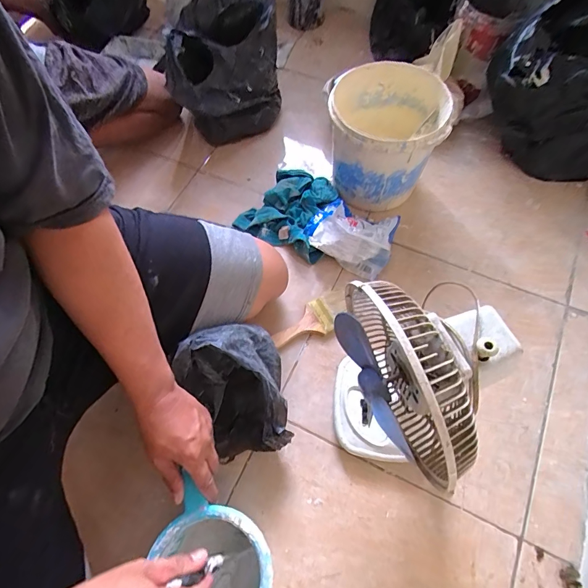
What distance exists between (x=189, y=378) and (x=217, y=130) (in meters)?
0.61

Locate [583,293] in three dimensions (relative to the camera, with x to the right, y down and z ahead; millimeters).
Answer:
(534, -1, 675)

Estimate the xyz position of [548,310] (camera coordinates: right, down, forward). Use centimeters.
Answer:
(46.2, 3.0, 66.7)

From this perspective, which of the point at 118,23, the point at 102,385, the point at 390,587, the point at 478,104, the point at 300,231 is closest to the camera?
the point at 102,385

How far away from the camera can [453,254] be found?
71.6 centimetres

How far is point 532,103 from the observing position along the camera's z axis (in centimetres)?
69.6

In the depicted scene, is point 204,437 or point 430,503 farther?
point 430,503

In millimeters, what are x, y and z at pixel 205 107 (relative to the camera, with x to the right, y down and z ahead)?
(-183, -384, 757)

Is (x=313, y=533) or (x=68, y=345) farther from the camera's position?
(x=313, y=533)

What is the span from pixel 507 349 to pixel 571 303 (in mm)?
428

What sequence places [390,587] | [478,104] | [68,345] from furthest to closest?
[478,104], [390,587], [68,345]

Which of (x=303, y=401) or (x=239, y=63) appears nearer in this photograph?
(x=303, y=401)

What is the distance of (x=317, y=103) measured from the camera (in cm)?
86.4

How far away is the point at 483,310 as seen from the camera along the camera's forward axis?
388 mm

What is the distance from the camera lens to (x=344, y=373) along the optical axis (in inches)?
23.70

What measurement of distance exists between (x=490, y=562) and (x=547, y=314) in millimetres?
413

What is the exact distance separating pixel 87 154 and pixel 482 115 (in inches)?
33.96

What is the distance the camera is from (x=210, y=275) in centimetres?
50.9

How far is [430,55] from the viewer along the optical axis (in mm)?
888

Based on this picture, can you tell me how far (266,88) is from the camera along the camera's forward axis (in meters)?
0.81

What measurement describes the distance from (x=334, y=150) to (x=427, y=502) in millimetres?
606

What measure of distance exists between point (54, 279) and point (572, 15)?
0.87 m

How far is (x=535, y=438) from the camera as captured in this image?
1.895 ft
